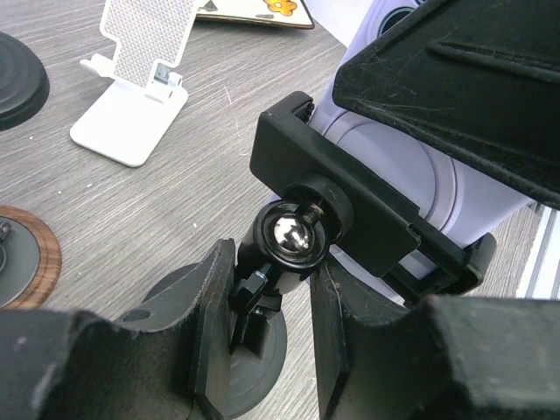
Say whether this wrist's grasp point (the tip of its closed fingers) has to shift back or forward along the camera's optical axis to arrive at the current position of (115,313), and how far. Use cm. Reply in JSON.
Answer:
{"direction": "forward", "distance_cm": 9.0}

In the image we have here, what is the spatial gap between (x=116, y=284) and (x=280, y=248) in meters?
0.184

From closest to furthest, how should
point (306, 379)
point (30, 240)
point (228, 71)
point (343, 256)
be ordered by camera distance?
point (343, 256) < point (30, 240) < point (306, 379) < point (228, 71)

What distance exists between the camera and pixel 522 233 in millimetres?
441

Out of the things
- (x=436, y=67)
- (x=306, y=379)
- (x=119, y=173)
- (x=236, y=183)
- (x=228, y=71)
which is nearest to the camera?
(x=436, y=67)

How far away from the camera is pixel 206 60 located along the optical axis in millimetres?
392

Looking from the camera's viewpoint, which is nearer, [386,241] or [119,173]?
[386,241]

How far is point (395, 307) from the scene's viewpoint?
82mm

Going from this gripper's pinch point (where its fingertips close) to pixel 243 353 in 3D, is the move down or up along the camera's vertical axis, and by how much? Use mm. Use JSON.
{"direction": "down", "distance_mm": 34}

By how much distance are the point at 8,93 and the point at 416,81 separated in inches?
12.58

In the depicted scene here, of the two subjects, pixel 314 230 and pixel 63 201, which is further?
pixel 63 201

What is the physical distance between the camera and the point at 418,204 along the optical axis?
0.380ft

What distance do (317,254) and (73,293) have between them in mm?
202

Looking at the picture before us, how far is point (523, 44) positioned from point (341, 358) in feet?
0.262

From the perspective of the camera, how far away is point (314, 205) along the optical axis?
11.6cm

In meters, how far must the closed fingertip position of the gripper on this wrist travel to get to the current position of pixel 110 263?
0.163

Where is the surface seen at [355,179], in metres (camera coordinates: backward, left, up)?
(-0.116, -0.025, 0.011)

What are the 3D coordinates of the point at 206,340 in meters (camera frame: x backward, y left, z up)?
(-0.079, 0.017, -0.030)

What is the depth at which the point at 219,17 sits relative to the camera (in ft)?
1.340

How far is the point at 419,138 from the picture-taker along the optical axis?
0.098 m

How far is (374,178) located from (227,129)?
0.261 metres

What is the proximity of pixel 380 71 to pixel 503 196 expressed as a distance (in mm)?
51

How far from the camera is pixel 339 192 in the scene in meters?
0.118

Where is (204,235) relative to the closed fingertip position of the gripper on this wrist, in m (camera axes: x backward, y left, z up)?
(-0.141, 0.061, -0.002)

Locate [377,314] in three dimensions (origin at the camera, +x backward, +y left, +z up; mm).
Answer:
(-75, -21, -22)

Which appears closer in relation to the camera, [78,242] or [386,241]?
[386,241]

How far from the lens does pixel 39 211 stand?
10.02 inches
